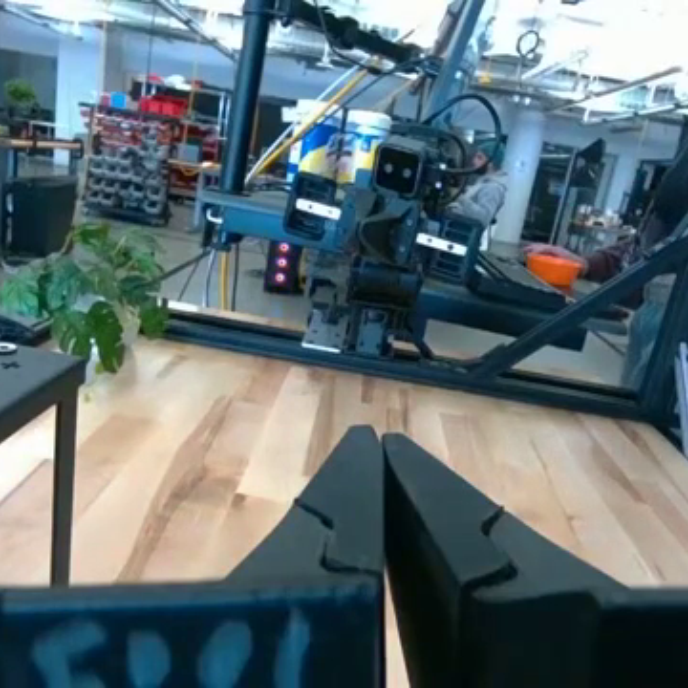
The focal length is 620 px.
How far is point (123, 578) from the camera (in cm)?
42.3
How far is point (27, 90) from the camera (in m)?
4.41
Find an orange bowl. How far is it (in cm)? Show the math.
Location: (564, 268)
Edges: (528, 264), (576, 276)
Apparent size = √((576 − 528)² + (276 − 264)²) = 49 px
Physical size ≈ 9.5 cm
Distance = focal length × physical size / apparent size = 620 × 9.5 / 49 = 120.2 cm
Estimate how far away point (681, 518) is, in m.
0.66
